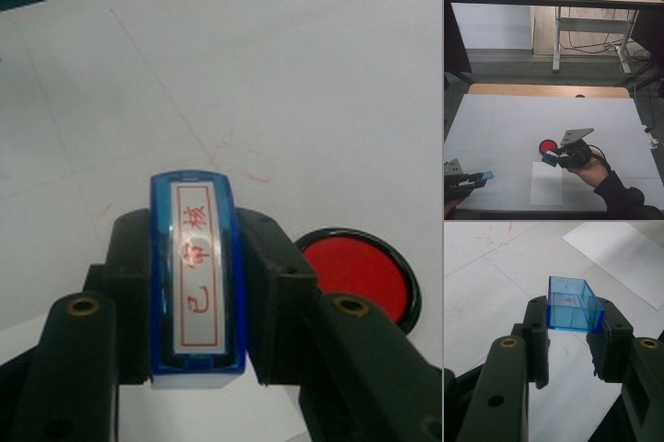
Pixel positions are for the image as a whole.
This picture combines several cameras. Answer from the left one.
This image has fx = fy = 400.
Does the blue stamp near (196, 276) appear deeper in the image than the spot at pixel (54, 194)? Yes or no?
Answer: No
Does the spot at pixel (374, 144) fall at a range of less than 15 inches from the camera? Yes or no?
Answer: Yes
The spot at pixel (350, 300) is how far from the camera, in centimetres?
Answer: 8 centimetres
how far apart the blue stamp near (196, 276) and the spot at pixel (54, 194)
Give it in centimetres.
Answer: 21 centimetres
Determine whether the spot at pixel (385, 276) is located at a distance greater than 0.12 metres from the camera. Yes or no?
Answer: Yes
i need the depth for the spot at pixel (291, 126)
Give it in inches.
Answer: 12 inches
